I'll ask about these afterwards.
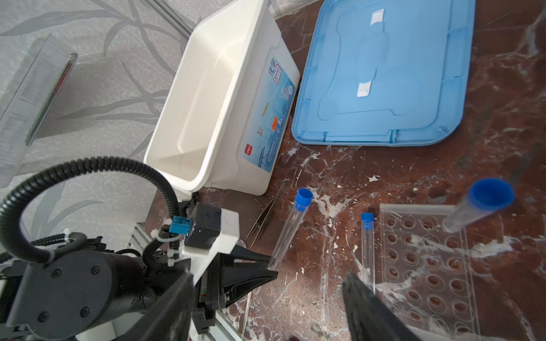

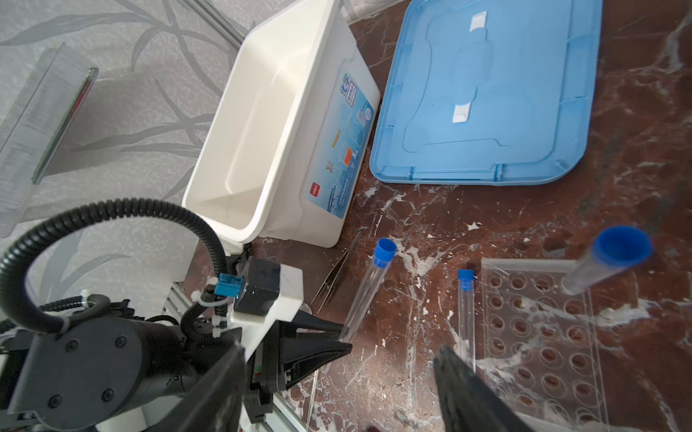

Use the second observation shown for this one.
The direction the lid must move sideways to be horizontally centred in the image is left.
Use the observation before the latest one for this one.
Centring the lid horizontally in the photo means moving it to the left.
